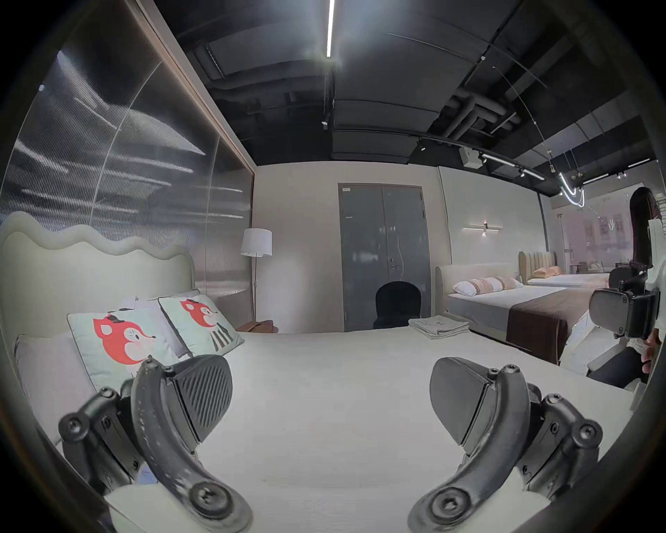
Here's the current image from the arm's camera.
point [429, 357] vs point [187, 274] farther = point [187, 274]
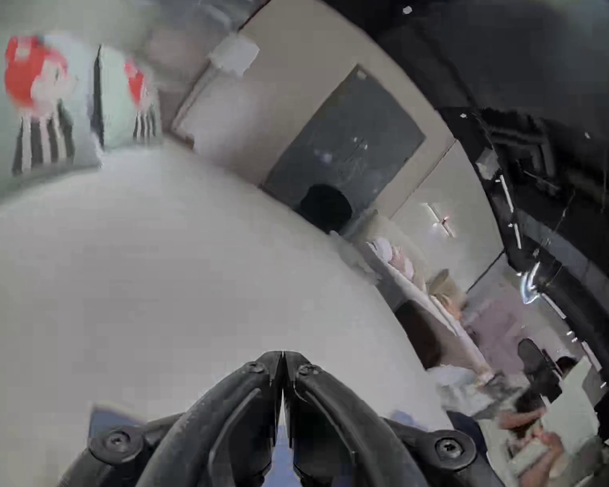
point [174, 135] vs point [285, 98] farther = point [285, 98]
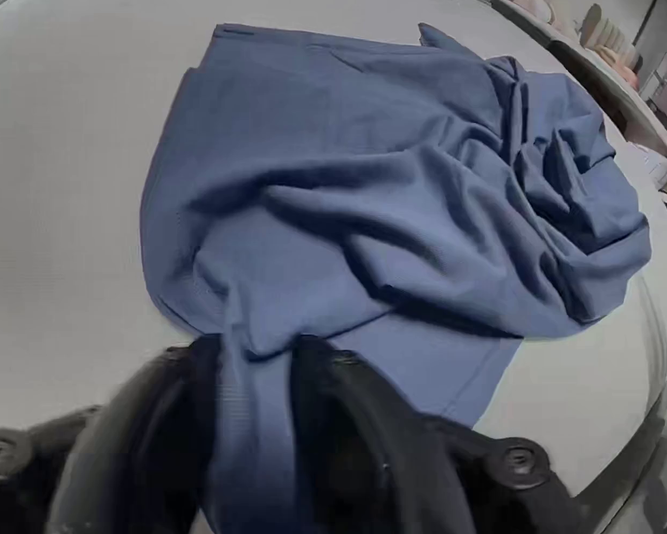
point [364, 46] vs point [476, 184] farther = point [364, 46]
